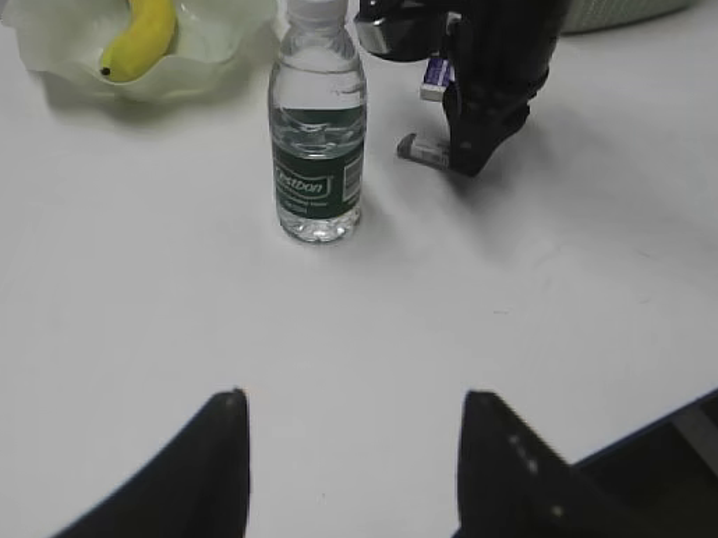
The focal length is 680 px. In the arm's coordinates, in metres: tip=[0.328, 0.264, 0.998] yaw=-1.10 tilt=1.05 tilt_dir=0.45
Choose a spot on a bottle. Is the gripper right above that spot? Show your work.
Bottle: at (317, 80)
Spot straight below the gripper: below the picture
Gap right in the picture ≈ -0.012 m
Gap up in the picture ≈ 0.246 m
Picture right, in the arm's axes = (cos(yaw), sin(yaw)) = (cos(-1.10), sin(-1.10)) = (0.454, -0.891)
Picture up, in the arm's axes = (-sin(yaw), cos(yaw)) = (0.891, 0.454)
Move = gap right * picture right + gap up * picture up = -0.012 * (0.454, -0.891) + 0.246 * (0.891, 0.454) = (0.214, 0.122) m
Target = tip + move = (0.328, 0.264) + (0.214, 0.122) = (0.542, 0.386) m
Distance to move = sqrt(0.214^2 + 0.122^2) = 0.246 m
Lined up (within 0.02 m)? 0.246 >= 0.02, so no
